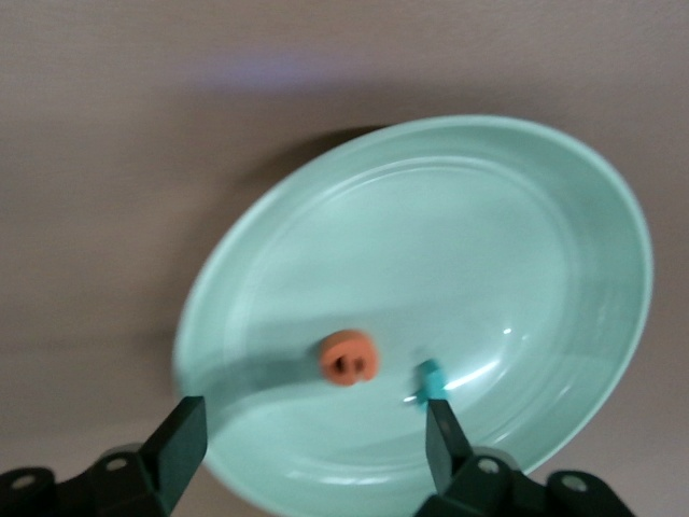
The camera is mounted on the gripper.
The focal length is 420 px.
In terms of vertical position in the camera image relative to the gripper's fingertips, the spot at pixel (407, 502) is further down.
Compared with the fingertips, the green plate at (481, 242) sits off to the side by 68 mm right.
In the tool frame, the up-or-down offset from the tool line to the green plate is 65 mm up.
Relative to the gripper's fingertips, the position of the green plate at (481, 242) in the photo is higher.
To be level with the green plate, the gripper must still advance 20 mm.
